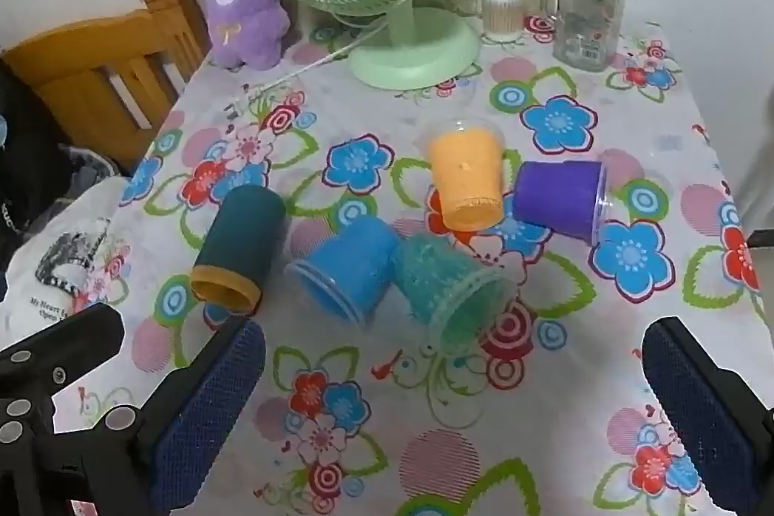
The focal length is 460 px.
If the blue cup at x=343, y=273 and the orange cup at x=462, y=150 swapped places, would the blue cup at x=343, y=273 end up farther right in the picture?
yes
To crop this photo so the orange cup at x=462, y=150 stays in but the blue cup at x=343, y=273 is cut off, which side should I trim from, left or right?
left
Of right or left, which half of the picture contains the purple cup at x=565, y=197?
right
